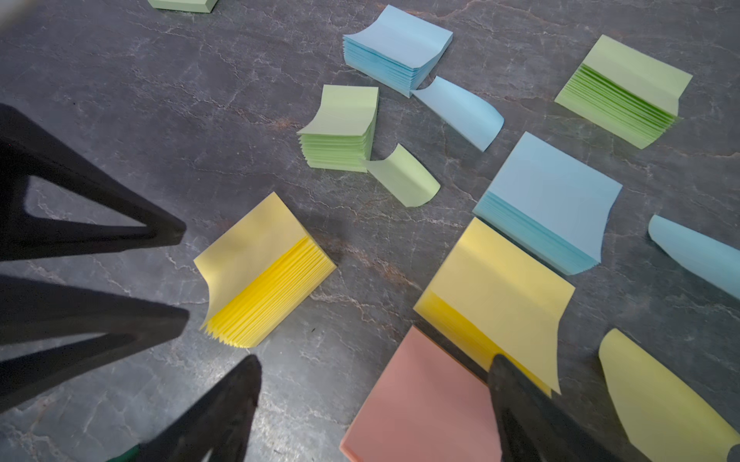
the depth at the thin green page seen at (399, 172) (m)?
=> ~0.216m
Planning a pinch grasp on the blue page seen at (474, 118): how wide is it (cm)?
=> ~3.3cm
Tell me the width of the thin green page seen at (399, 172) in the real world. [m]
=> ~0.033m
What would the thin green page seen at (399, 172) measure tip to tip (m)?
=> ~0.050m
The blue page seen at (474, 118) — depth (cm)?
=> ~22.1cm
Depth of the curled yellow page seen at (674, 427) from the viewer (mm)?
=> ~150mm
